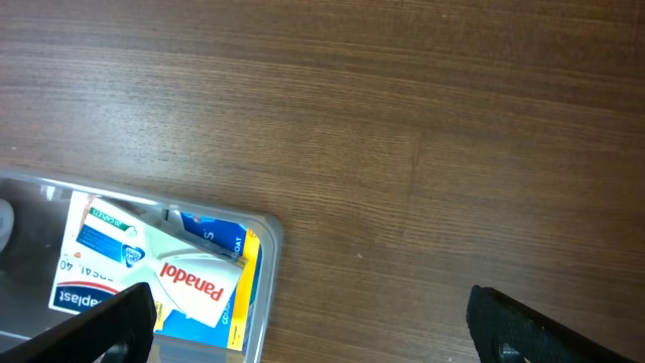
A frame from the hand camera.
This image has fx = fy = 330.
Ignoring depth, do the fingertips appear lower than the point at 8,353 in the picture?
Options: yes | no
no

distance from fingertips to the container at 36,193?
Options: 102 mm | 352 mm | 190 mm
352 mm

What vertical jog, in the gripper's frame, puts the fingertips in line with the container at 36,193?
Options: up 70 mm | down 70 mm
down 70 mm

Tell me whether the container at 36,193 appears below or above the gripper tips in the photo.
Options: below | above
above

